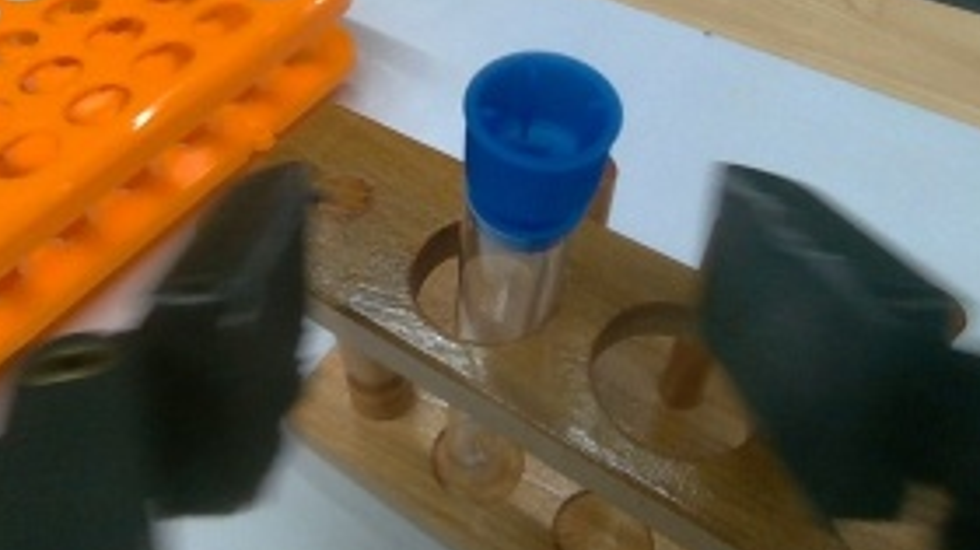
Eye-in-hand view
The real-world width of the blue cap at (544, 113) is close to 1.4 cm.
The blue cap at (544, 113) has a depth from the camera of 8.2 cm.
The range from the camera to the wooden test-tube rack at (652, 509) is 9.3 cm.
